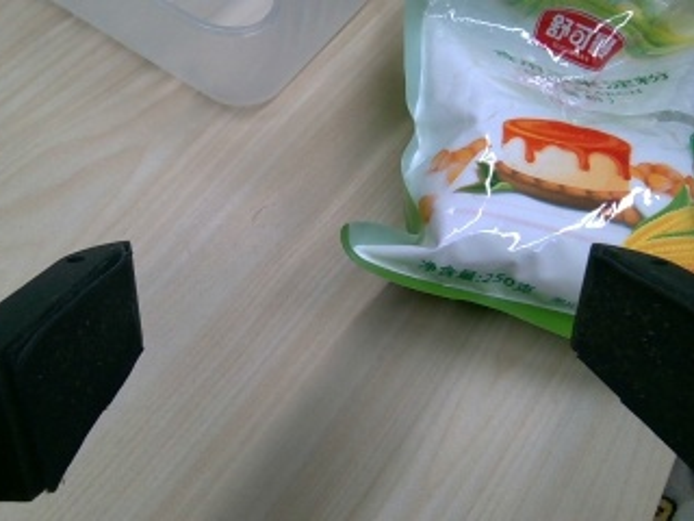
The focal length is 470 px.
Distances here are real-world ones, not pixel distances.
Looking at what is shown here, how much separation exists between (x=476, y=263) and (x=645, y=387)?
71 millimetres

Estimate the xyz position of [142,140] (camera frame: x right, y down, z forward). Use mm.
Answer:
(-88, -52, 197)

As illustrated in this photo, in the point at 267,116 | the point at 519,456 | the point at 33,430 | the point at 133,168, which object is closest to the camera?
the point at 33,430

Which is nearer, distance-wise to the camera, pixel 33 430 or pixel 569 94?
pixel 33 430

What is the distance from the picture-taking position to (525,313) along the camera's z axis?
160mm

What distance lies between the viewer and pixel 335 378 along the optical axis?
0.556ft

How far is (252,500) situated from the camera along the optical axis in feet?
0.491

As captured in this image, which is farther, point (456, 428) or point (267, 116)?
point (267, 116)

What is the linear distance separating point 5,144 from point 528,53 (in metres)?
0.224

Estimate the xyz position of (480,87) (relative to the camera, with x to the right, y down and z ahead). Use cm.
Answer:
(4.8, -6.2, 17.2)

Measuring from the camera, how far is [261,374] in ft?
0.545

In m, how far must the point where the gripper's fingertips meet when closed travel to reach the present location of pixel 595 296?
0.048

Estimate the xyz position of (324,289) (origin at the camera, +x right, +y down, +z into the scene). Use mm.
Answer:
(-9, 11, 182)

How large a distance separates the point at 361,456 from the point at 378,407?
18 millimetres

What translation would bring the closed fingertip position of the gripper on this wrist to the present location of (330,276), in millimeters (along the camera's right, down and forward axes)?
(-11, 4, 73)

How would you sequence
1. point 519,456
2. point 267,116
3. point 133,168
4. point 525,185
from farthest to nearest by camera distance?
point 267,116 → point 133,168 → point 519,456 → point 525,185

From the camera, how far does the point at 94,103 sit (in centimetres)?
20.2

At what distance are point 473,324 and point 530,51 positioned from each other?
0.395 feet

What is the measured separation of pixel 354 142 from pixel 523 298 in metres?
0.103

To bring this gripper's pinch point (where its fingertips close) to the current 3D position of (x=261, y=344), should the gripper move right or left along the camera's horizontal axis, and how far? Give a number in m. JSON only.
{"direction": "left", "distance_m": 0.035}

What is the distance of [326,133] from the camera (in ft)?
0.697

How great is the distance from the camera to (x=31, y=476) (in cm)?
6.3

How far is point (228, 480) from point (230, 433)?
0.048 feet

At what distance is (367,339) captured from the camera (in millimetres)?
177

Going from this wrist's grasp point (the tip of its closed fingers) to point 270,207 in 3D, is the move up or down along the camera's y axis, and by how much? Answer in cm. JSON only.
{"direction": "up", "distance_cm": 2.4}

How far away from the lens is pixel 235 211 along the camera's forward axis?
0.190m

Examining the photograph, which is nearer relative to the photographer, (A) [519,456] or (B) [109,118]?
(A) [519,456]
